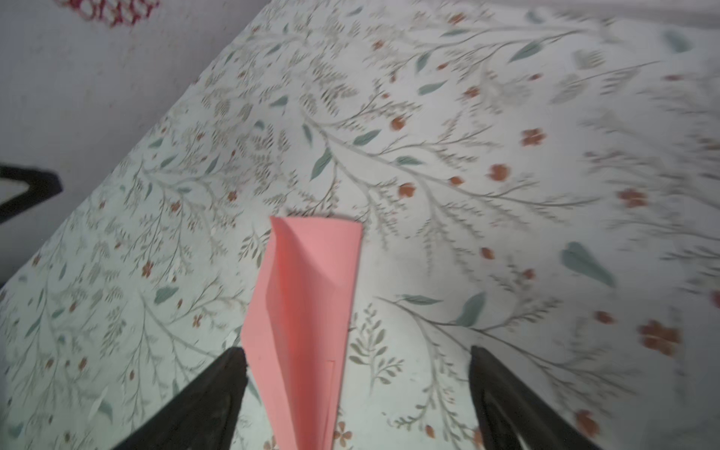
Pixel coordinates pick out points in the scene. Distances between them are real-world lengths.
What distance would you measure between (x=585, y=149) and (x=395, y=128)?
0.154 meters

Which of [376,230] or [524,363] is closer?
[524,363]

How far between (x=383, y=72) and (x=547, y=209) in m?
0.218

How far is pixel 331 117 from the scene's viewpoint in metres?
0.291

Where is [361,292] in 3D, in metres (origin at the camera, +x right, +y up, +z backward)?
(0.003, -0.055, -0.202)

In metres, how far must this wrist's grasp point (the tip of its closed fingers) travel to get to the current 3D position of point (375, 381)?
0.098

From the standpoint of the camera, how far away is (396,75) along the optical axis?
0.283 meters

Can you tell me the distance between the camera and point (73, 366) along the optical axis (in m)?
0.269

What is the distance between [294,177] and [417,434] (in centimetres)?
23.0

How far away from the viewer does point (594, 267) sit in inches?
6.28

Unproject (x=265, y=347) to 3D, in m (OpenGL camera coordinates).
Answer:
(-0.077, -0.100, -0.209)

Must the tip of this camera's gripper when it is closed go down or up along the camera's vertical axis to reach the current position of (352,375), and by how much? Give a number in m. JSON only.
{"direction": "down", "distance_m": 0.055}

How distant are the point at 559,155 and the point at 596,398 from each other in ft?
0.493

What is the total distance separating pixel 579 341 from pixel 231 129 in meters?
0.405

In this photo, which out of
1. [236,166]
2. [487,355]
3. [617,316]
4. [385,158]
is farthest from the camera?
[236,166]

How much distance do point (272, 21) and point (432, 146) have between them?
386 millimetres

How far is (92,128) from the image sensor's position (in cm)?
42.3

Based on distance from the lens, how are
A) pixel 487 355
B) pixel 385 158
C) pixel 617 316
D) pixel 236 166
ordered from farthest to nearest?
pixel 236 166, pixel 385 158, pixel 617 316, pixel 487 355

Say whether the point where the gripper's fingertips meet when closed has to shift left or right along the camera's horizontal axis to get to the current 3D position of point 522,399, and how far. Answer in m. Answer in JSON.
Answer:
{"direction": "right", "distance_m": 0.045}

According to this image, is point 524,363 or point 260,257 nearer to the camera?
point 524,363

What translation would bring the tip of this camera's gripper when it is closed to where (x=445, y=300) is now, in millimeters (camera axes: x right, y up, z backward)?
(63, -5, -86)

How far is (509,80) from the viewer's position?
0.233 m

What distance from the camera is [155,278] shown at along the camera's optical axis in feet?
0.926

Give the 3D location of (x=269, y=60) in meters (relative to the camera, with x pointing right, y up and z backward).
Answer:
(-0.136, 0.226, -0.383)

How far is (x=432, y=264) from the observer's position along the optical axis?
192 millimetres

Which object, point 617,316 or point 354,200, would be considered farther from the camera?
point 354,200

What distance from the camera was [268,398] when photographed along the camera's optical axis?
19.3 cm
